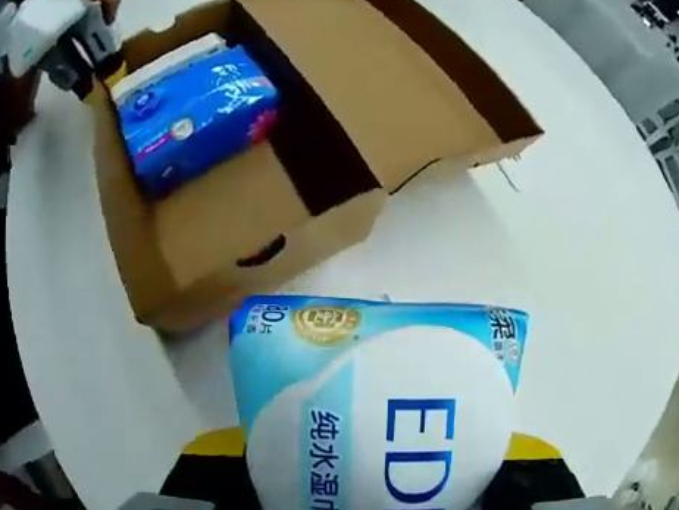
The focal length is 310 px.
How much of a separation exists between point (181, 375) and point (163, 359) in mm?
20

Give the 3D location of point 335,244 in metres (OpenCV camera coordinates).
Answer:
(-0.003, -0.007, 0.220)

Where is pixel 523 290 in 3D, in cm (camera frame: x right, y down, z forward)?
(18.3, 3.1, 26.8)

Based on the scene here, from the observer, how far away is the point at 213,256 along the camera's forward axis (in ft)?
0.787

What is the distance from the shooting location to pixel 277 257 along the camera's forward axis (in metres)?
0.174

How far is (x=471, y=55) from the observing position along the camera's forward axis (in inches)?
8.84

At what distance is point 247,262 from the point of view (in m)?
0.163

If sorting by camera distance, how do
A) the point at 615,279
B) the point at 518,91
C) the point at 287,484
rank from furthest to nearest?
the point at 518,91 → the point at 615,279 → the point at 287,484

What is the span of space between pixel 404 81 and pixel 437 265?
16.4 cm

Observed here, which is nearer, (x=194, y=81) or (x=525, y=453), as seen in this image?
(x=525, y=453)

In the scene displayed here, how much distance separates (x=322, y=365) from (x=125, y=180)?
0.803 ft

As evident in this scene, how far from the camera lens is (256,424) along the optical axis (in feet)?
0.233

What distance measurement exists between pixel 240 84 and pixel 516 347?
26.7cm

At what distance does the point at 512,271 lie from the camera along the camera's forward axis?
0.272 m

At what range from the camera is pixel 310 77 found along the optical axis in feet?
0.664

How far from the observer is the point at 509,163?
1.031ft

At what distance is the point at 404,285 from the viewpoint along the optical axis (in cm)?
25.4

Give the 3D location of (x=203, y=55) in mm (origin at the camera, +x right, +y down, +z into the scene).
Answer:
(-133, -199, 235)

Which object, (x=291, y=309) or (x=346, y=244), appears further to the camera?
(x=346, y=244)

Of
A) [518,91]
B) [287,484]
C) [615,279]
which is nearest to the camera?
[287,484]

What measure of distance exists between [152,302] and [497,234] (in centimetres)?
30.1

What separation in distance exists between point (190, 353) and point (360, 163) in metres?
0.188
